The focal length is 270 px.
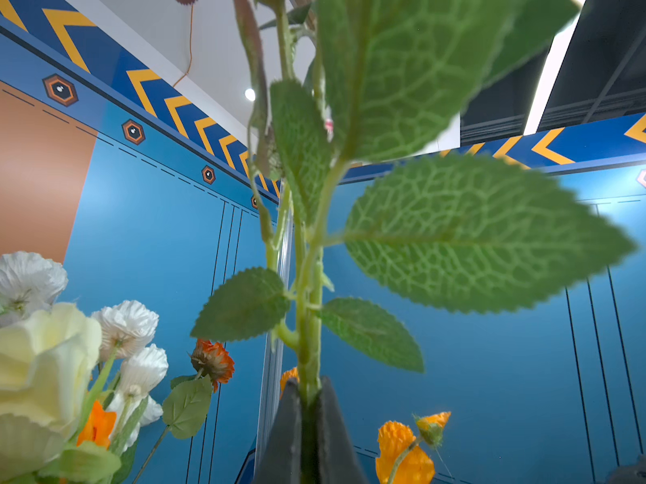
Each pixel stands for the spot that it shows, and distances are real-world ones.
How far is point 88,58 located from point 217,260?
0.47 meters

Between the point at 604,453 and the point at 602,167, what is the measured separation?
55.4 centimetres

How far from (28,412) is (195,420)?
381 mm

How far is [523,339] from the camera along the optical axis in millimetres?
647

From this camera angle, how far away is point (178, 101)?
62.1cm

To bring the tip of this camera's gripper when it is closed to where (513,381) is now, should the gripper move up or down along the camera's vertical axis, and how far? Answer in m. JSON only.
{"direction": "down", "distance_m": 0.243}

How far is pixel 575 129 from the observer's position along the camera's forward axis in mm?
688

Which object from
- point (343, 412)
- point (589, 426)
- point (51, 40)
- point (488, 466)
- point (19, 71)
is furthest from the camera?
point (343, 412)

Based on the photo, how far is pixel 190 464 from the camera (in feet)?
2.07

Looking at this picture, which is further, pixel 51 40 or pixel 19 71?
pixel 51 40

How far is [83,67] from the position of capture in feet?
1.46

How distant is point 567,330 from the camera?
2.033 ft

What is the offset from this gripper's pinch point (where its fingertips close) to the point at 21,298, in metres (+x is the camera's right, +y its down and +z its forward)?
(-0.236, -0.007, 0.109)

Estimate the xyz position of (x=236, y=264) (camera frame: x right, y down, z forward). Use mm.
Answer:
(-259, 61, 789)

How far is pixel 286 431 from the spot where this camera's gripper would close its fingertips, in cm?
3.2

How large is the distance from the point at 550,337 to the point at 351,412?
51.2 cm

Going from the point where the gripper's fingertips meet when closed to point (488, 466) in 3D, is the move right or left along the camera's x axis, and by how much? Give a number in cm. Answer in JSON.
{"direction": "right", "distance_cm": 36.9}

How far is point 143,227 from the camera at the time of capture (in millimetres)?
546

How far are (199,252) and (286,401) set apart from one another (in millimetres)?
674

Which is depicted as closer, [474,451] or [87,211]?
[87,211]

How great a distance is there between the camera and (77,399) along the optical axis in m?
0.13

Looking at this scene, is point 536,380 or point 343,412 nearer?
point 536,380

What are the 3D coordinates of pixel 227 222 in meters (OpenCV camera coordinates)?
(-0.276, -0.053, 0.762)

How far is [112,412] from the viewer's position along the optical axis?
19.5cm

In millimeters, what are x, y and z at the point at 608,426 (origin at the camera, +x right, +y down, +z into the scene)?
(555, 335, 568)

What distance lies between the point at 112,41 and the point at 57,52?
10.2cm

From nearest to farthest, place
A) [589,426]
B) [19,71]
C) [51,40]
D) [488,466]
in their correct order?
1. [19,71]
2. [51,40]
3. [589,426]
4. [488,466]
